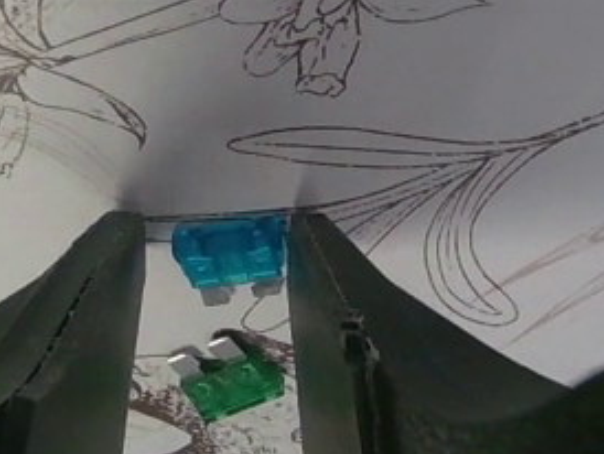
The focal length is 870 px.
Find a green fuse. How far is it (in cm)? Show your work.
Position in the image: (228, 382)
Edge pixels: (184, 392), (264, 361)
Size in the image = √((264 − 184)² + (392 − 361)²) = 86 px
Real size ≈ 1.8 cm
Depth = focal length × real size ÷ size in the image = 870 × 1.8 ÷ 86 = 18.2 cm
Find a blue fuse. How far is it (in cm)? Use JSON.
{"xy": [223, 252], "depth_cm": 15.1}
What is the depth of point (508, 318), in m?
0.167
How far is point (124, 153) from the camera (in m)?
0.141
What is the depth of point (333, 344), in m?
0.089
